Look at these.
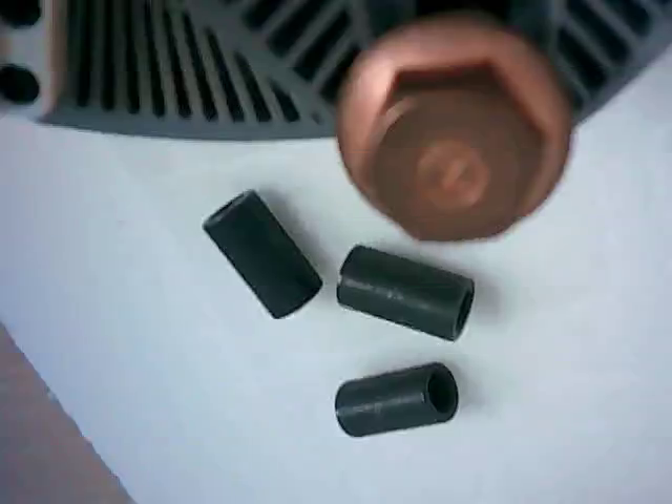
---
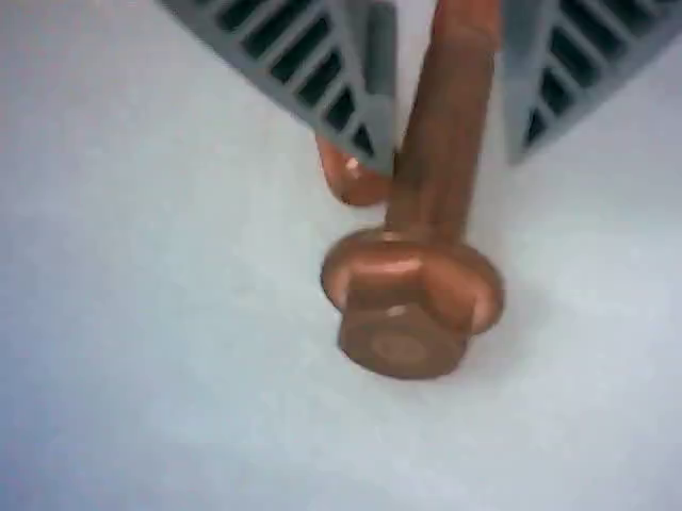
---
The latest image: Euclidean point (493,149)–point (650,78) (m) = 0.052
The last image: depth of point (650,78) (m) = 0.152
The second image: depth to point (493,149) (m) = 0.159
